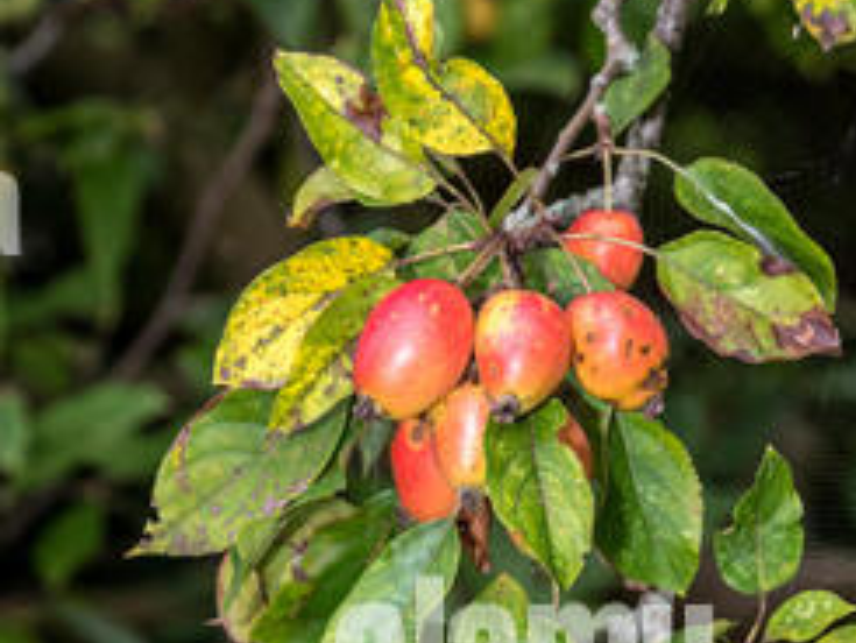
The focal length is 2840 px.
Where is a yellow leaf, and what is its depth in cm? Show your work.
Location: (288, 309)
Endpoints: (218, 379), (358, 239)
Apparent size = √((358 − 218)² + (379 − 239)²) = 198 px
Physical size ≈ 4.4 cm
Distance = focal length × physical size / apparent size = 2840 × 4.4 / 198 = 63.1 cm
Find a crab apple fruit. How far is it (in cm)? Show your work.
Location: (414, 347)
Endpoints: (379, 407), (448, 284)
Apparent size = √((448 − 379)² + (407 − 284)²) = 141 px
Physical size ≈ 3.0 cm
Distance = focal length × physical size / apparent size = 2840 × 3.0 / 141 = 60.4 cm
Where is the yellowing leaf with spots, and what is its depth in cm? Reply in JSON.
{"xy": [431, 82], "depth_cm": 62.3}
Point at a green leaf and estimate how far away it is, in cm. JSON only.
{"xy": [386, 630], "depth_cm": 62.1}
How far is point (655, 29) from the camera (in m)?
0.69
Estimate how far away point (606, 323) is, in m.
0.61
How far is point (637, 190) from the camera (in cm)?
66.3
